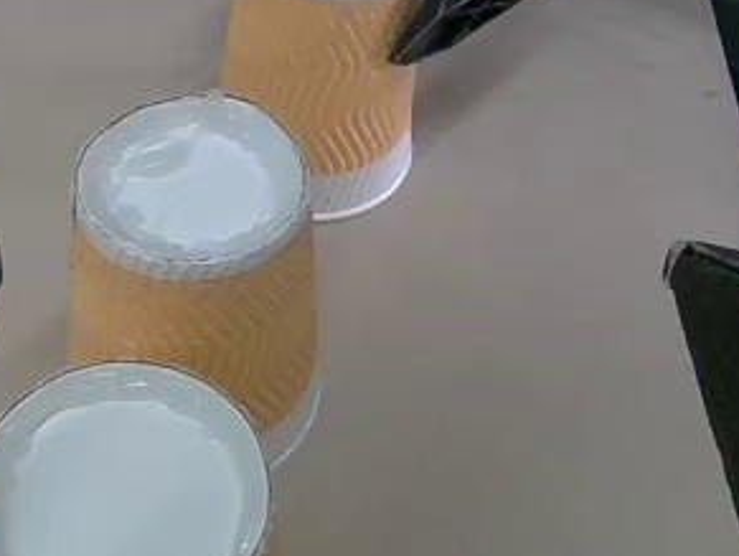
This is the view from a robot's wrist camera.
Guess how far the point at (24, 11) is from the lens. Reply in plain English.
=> About 371 mm.
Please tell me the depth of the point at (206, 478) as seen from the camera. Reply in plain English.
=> The depth is 184 mm.
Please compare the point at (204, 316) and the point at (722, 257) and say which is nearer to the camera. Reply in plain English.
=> The nearer one is the point at (722, 257).
